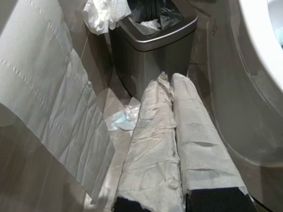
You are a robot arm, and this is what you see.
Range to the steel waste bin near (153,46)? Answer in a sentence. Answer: The steel waste bin near (153,46) sits about 23.4 inches away.
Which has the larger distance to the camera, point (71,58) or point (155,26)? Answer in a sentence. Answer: The farther one is point (155,26).
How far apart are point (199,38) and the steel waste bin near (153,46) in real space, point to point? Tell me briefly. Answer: Close to 18.3 inches.
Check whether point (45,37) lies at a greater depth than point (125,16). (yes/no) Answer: No
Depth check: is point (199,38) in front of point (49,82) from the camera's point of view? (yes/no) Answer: No
